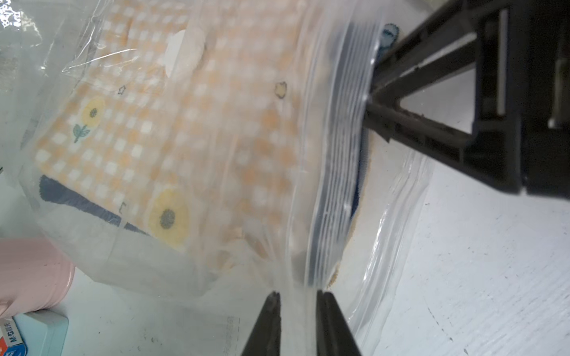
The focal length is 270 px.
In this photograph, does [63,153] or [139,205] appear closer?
[139,205]

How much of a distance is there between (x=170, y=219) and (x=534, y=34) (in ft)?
0.81

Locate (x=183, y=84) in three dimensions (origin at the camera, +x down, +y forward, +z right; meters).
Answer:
(-0.086, 0.259, -0.097)

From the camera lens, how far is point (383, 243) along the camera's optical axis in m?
0.25

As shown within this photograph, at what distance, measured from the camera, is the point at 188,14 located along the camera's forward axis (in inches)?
11.06

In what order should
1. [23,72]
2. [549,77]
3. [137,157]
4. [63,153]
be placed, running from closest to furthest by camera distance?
[549,77] → [137,157] → [63,153] → [23,72]

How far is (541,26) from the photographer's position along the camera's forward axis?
7.4cm

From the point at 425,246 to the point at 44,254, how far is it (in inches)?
18.03

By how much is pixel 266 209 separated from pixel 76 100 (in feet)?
0.96

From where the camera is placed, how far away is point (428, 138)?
0.11 meters

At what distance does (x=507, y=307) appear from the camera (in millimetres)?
210

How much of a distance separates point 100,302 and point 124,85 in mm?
261

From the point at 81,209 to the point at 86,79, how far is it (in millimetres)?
152

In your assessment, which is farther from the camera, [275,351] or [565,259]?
[565,259]

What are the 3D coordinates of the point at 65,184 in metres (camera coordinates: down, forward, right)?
(0.005, 0.304, -0.233)

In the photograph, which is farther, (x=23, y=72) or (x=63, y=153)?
(x=23, y=72)

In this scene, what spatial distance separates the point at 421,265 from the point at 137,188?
0.27 m

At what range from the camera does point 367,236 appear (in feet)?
0.84

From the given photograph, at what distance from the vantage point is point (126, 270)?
14.28 inches

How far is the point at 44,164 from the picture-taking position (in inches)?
12.46

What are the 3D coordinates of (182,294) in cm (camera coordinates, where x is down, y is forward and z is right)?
(12.2, 32.7, -11.6)

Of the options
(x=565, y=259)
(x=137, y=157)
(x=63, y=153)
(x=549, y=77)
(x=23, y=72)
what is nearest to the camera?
(x=549, y=77)

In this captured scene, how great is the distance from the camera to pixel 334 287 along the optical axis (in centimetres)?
26.3
